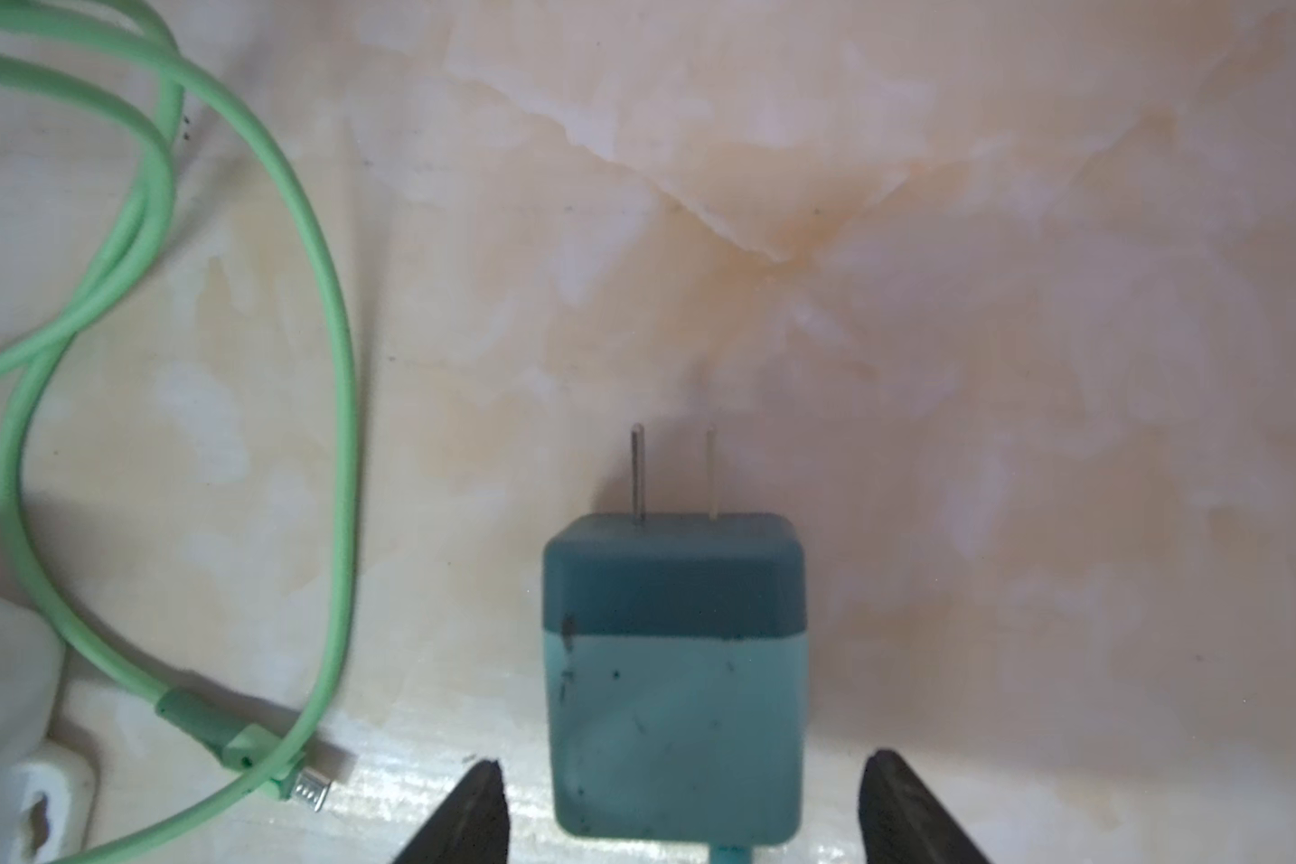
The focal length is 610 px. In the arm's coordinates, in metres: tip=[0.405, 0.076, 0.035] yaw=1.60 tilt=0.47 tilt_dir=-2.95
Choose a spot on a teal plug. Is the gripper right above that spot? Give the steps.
Teal plug: at (674, 594)
Where the gripper would land: (690, 790)
Gap right in the picture ≈ -0.002 m
Gap up in the picture ≈ 0.029 m
Picture right, in the arm's axes = (cos(yaw), sin(yaw)) = (cos(1.60), sin(1.60)) = (-0.029, 1.000)
Picture up, in the arm's axes = (-sin(yaw), cos(yaw)) = (-1.000, -0.029)
Move = gap right × picture right + gap up × picture up = -0.002 × (-0.029, 1.000) + 0.029 × (-1.000, -0.029) = (-0.029, -0.003) m
Goal = tip + move = (0.405, 0.076) + (-0.029, -0.003) = (0.376, 0.073) m
Distance to move = √((-0.029)² + (-0.003)²) = 0.029 m
Lined up (within 0.02 m)? 0.029 ≥ 0.02, so no
